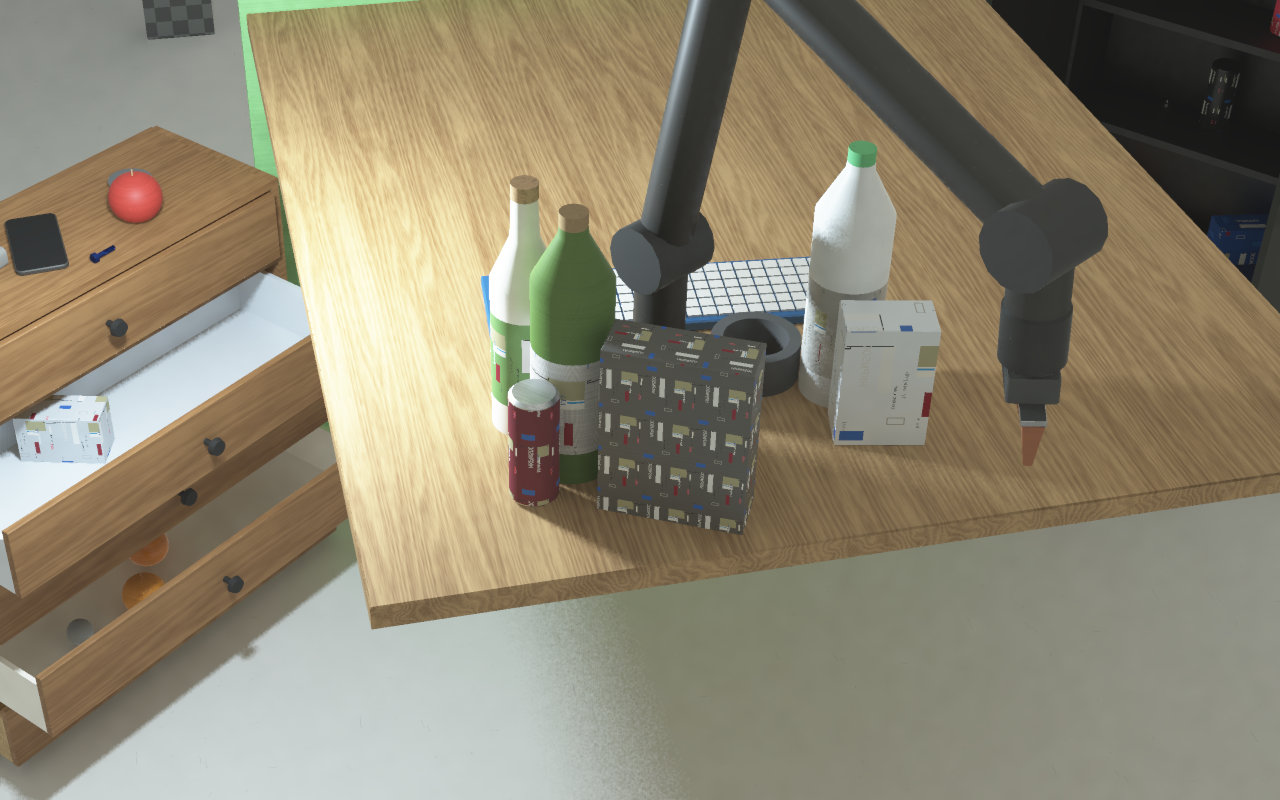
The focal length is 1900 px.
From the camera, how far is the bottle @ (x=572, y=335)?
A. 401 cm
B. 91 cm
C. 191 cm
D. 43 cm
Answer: C
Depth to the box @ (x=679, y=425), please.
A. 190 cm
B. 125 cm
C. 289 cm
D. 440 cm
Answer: A
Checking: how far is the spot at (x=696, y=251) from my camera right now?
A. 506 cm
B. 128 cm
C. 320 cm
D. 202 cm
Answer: D
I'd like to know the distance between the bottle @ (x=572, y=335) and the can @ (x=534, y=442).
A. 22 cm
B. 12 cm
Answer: B
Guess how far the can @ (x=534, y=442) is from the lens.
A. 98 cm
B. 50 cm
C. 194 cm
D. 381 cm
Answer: C
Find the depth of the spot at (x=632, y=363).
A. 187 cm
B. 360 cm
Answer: A
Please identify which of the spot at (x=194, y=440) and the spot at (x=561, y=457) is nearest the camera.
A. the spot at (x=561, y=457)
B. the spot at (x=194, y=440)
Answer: A
